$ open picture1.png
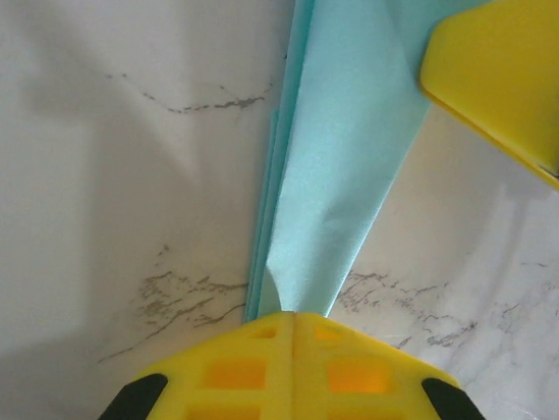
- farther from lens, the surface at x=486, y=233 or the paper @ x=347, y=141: surface at x=486, y=233
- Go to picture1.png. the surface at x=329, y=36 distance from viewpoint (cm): 8.1
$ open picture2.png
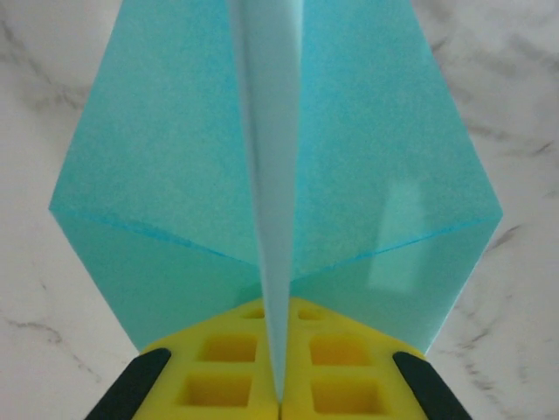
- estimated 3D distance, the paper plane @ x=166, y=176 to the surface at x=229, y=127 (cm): 2.3
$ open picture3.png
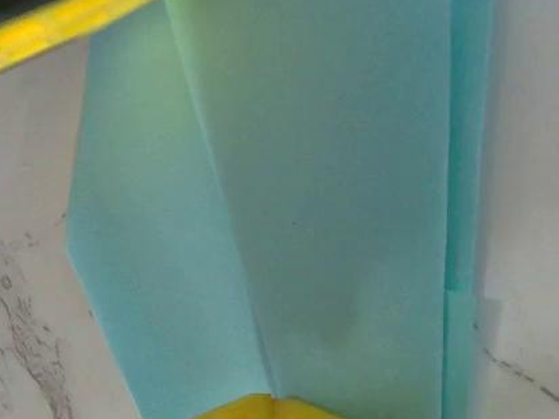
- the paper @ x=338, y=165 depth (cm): 8.5
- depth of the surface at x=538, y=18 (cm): 7.5
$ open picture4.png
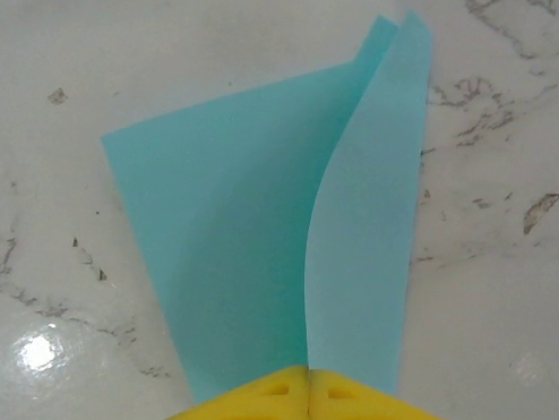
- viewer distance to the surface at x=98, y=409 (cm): 11.3
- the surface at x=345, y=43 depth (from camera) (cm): 11.4
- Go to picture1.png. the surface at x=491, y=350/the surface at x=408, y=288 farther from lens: surface at x=491, y=350
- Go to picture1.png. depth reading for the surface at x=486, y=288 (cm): 14.4
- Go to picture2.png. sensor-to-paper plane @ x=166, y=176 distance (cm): 9.4
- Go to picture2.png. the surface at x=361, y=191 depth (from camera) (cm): 9.8
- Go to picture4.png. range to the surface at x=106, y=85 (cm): 11.2
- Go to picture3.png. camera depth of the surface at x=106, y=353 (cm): 12.3
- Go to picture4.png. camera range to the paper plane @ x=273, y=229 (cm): 11.3
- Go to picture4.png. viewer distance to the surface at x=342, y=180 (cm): 11.4
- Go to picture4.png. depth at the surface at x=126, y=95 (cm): 11.2
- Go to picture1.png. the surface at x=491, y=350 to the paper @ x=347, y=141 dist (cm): 12.1
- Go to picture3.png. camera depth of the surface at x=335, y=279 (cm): 8.6
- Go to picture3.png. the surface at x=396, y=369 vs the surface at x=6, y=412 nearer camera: surface at x=396, y=369
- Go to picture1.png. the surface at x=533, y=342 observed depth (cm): 18.0
